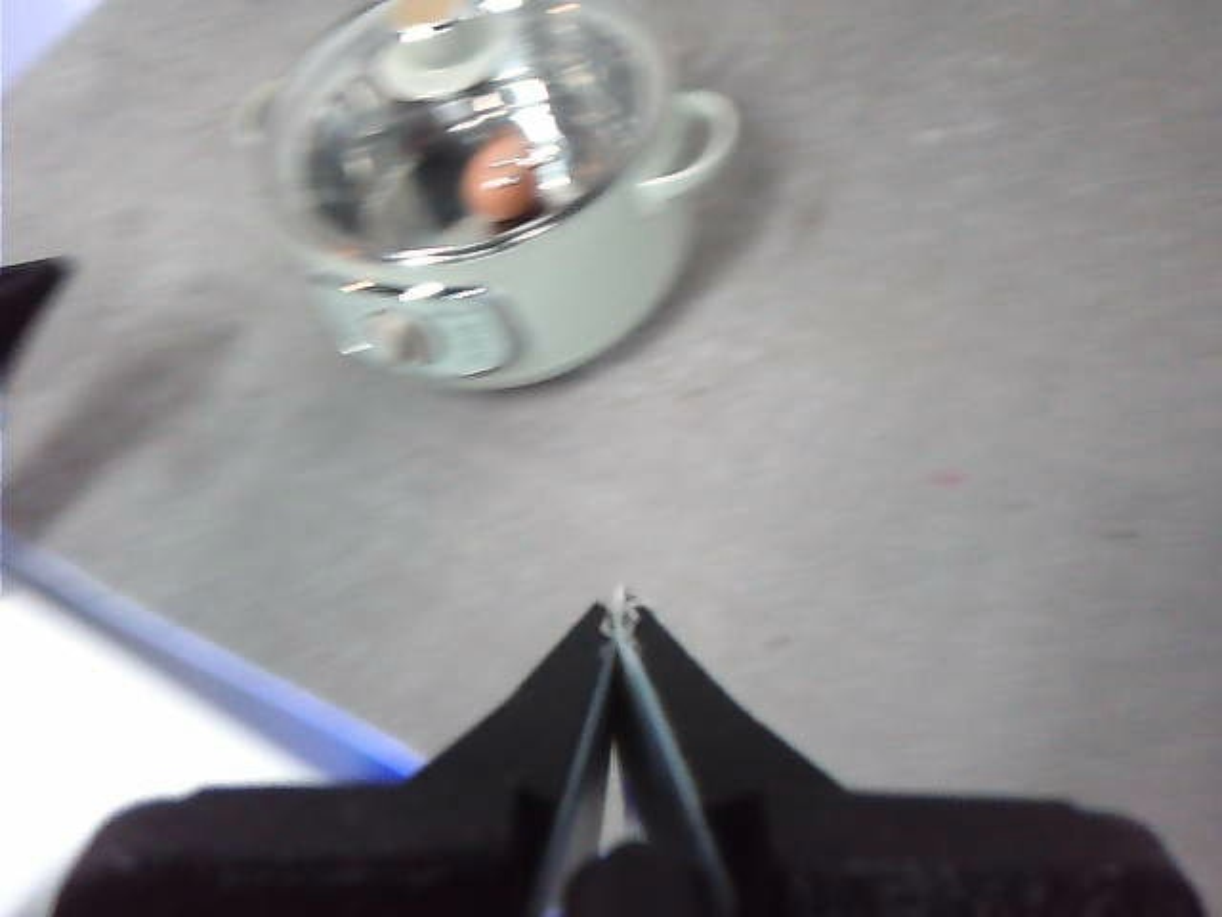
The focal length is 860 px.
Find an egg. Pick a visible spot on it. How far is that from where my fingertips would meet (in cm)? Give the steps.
Where the fingertips would meet: at (625, 622), depth ≈ 13.4 cm
Egg: at (499, 180), depth ≈ 52.6 cm
Forward = object depth - fingertip depth = 52.6 - 13.4 = 39.2 cm
Right of the fingertips ≈ -7.7 cm
Down from the fingertips ≈ -19.4 cm
Straight-line distance = sqrt(forward^2 + right^2 + down^2) = sqrt(39.2^2 + (-7.7)^2 + (-19.4)^2) = 44.4 cm
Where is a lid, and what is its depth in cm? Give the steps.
Pixel: (443, 128)
Edge pixels: (268, 129), (652, 129)
Size in pixels = 652 - 268 = 384 px
Physical size ≈ 22.5 cm
Distance = focal length * physical size / size in pixels = 860 * 22.5 / 384 = 50.4 cm
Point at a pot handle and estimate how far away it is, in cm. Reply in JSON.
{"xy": [697, 106], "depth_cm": 48.1}
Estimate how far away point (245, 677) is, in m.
0.483
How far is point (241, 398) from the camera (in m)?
0.581
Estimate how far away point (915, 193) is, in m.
0.577
